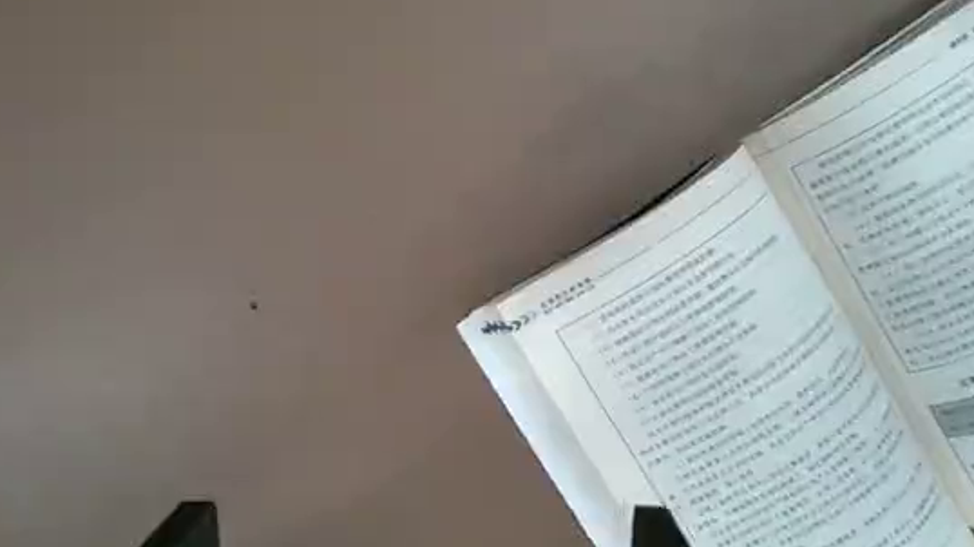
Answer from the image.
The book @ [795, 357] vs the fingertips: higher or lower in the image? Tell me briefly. In the image, the book @ [795, 357] appears higher than the fingertips.
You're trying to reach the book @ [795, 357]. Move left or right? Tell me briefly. For the book, it's right.
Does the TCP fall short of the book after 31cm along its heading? Nope
